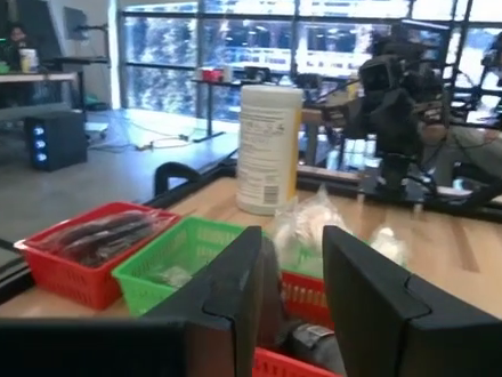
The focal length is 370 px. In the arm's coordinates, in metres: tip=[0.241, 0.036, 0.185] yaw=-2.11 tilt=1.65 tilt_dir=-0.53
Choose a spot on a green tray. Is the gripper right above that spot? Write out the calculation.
Green tray: at (194, 241)
Going straight down, the gripper lands: below the picture
Error right in the picture ~ -0.091 m
Error up in the picture ~ 0.335 m
Picture right, in the arm's axes = (cos(yaw), sin(yaw)) = (cos(-2.11), sin(-2.11)) = (-0.513, -0.858)
Picture up, in the arm's axes = (-sin(yaw), cos(yaw)) = (0.858, -0.513)
Move = error right * picture right + error up * picture up = -0.091 * (-0.513, -0.858) + 0.335 * (0.858, -0.513) = (0.334, -0.094) m
Target = tip + move = (0.241, 0.036) + (0.334, -0.094) = (0.575, -0.058) m
Length of the move = sqrt(0.334**2 + (-0.094)**2) = 0.347 m
Lined up (within 0.02 m)? 0.347 >= 0.02, so no
